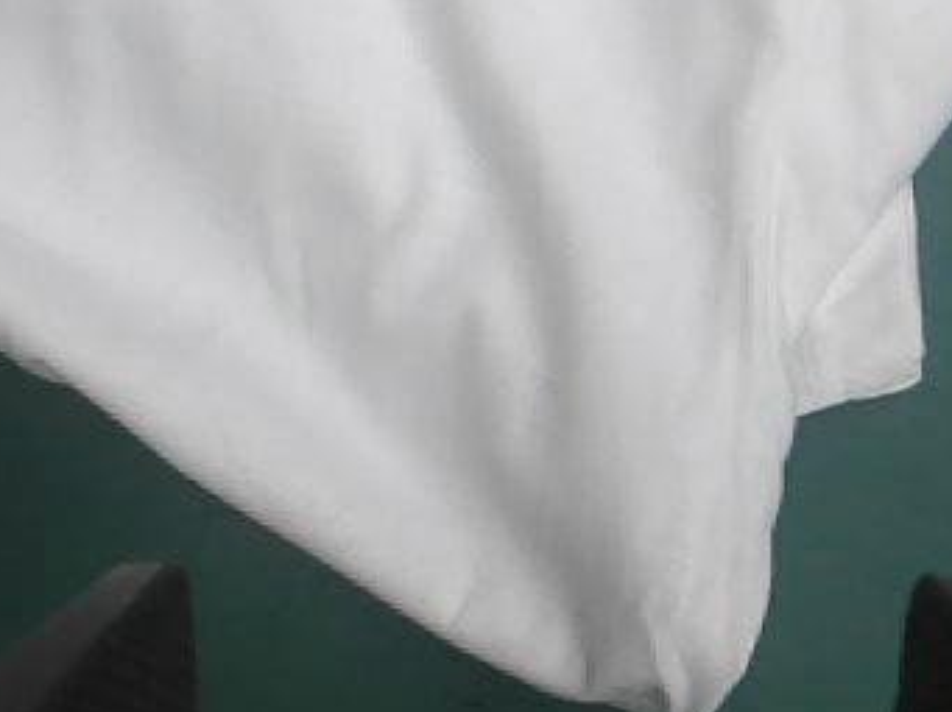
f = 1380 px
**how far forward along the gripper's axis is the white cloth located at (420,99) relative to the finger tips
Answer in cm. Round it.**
16 cm

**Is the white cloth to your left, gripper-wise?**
Yes

